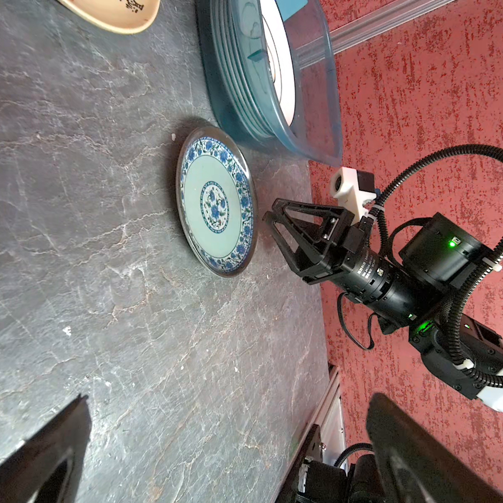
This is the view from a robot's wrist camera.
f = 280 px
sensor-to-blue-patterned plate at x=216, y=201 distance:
12.5 in
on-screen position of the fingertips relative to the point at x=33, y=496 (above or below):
Above
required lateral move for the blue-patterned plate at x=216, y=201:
Left
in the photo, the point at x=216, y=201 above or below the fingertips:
Above
